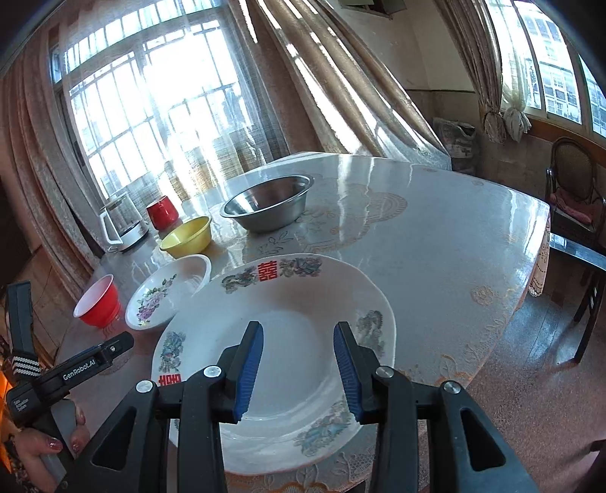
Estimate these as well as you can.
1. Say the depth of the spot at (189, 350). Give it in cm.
18.4 centimeters, roughly.
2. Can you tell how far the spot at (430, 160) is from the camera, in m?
Around 1.177 meters.
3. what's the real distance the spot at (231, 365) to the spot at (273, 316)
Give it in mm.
Looks like 135 millimeters.
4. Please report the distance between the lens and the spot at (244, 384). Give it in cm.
7.6 centimeters from the camera.
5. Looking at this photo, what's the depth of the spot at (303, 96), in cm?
About 90.0 centimeters.
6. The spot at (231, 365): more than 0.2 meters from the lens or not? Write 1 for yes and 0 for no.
0
